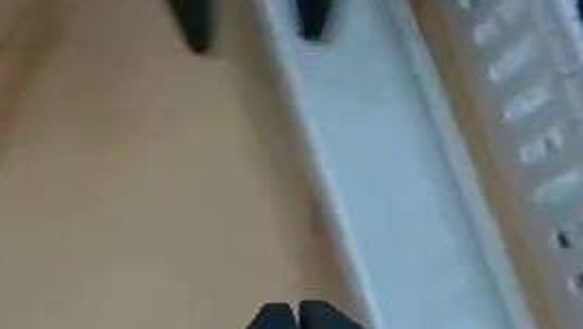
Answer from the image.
<question>How far away does the spot at pixel 477,168 sit from the point where this was shot?</question>
<answer>227 millimeters</answer>
<question>Of the spot at pixel 577,264 and the spot at pixel 114,303, which one is farther from the camera?</question>
<answer>The spot at pixel 577,264</answer>
<question>From this vantage point, how far off is the spot at pixel 218,144?</question>
<answer>198 millimeters</answer>
<question>Estimate depth: the spot at pixel 294,321.</question>
<answer>96 millimeters</answer>
<question>In this picture, how far from the camera is the spot at pixel 349,184?</question>
<answer>207 millimeters</answer>
